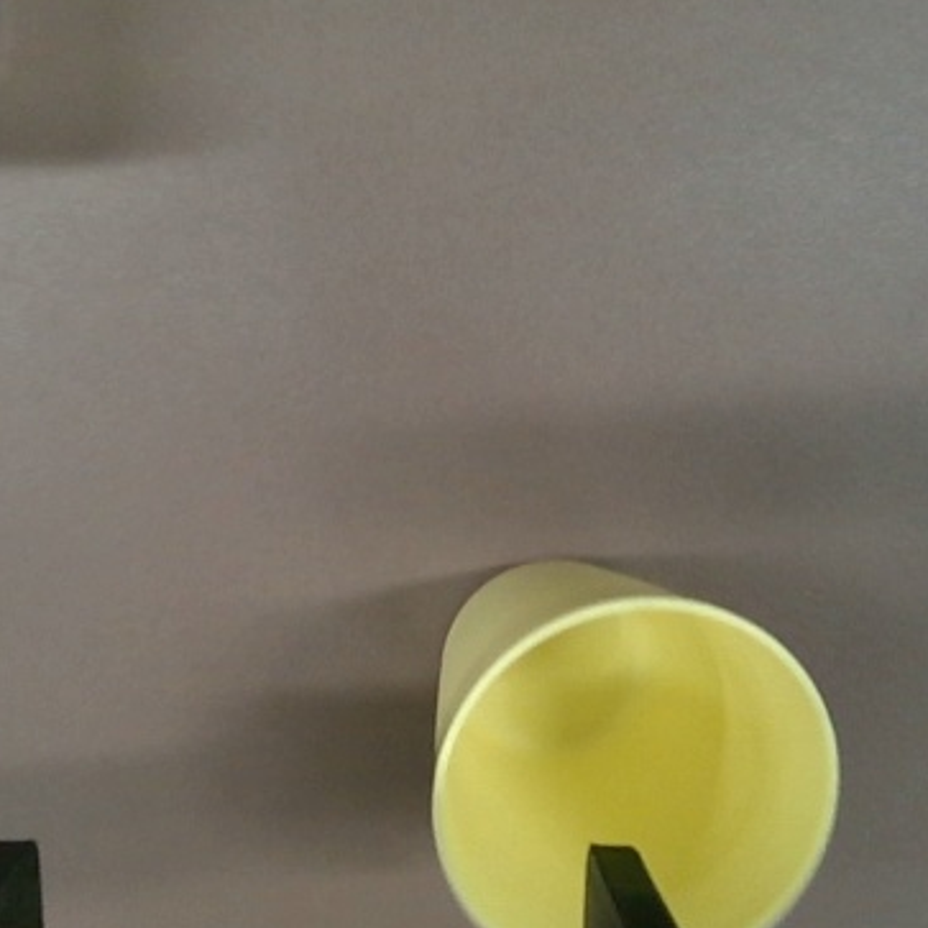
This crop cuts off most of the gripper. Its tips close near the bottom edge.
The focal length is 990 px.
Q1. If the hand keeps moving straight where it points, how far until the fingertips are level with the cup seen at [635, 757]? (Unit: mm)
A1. Around 87 millimetres to go.

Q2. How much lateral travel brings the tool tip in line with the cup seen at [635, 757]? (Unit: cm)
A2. 7.6 centimetres to the right to line up with the cup seen at [635, 757].

